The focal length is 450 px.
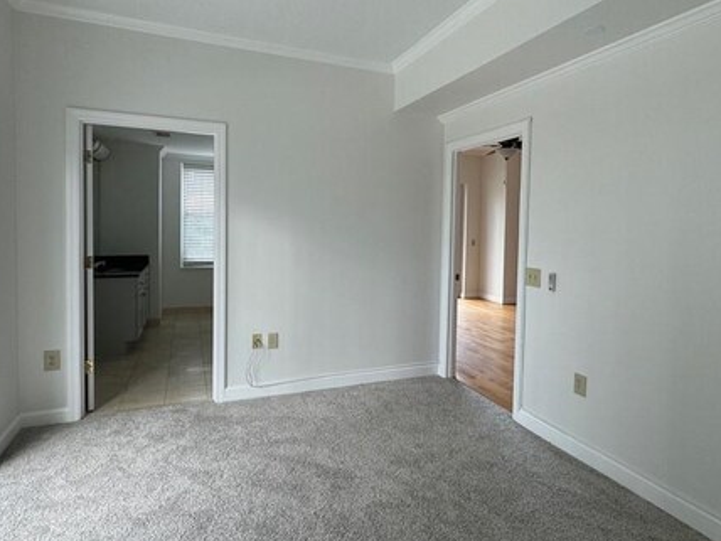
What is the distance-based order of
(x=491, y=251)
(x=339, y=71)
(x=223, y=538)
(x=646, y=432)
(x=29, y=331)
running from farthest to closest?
(x=491, y=251), (x=339, y=71), (x=29, y=331), (x=646, y=432), (x=223, y=538)

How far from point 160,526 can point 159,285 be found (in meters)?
4.40

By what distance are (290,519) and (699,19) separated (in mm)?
2851

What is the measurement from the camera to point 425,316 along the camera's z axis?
3.93 meters

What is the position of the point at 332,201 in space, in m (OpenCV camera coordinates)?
(-0.22, -0.56, 3.49)

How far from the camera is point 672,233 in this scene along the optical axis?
6.94ft

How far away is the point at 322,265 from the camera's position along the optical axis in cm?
351

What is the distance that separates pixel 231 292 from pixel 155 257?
10.6 ft

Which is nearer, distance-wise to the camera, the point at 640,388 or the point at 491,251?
the point at 640,388

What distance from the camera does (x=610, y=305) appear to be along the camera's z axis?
2433 millimetres

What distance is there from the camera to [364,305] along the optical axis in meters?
3.70

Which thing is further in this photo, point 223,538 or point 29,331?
point 29,331

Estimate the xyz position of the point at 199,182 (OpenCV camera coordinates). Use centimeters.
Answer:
(-237, -132, 649)

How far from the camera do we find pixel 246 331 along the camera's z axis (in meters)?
3.34

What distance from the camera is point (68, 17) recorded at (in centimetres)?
268

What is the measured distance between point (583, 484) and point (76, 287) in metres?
3.16

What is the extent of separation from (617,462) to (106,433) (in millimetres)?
2921

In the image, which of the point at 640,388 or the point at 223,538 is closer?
the point at 223,538

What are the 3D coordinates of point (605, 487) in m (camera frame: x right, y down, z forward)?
(1.25, 1.09, 2.36)

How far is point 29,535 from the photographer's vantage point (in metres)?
1.91

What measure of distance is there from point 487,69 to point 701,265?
5.05 feet

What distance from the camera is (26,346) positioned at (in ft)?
9.20

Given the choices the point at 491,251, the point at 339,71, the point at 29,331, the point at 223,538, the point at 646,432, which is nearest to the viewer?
the point at 223,538
